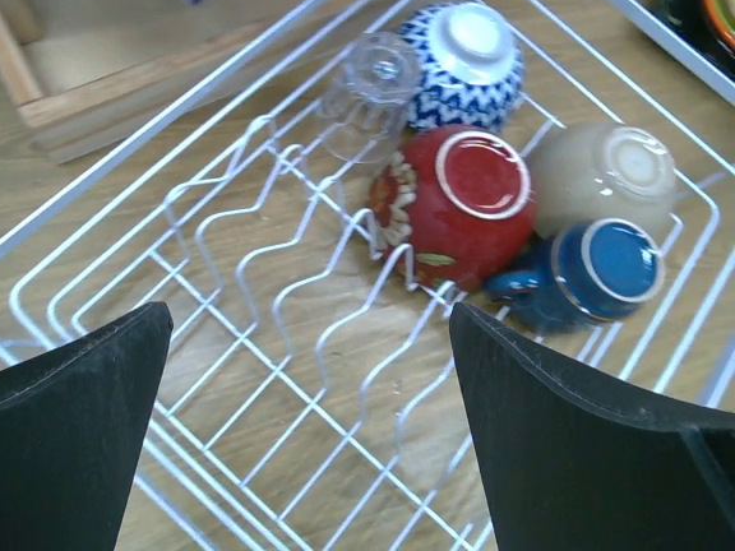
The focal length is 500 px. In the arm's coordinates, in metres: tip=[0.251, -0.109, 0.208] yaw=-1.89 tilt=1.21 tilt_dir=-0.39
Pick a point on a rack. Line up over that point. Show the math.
Rack: at (308, 429)
Going straight down, the gripper lands at: (268, 371)
Error right in the picture ≈ 0.027 m
Error up in the picture ≈ -0.035 m
Picture right, in the arm's axes = (cos(yaw), sin(yaw)) = (cos(-1.89), sin(-1.89)) = (-0.314, -0.949)
Picture up, in the arm's axes = (-sin(yaw), cos(yaw)) = (0.949, -0.314)
Move = error right · picture right + error up · picture up = 0.027 · (-0.314, -0.949) + (-0.035) · (0.949, -0.314) = (-0.042, -0.015) m
Target = tip + move = (0.251, -0.109) + (-0.042, -0.015) = (0.209, -0.124) m
Distance to move = √((-0.042)² + (-0.015)²) = 0.045 m
Lined up already (within 0.02 m)? 0.045 ≥ 0.02, so no
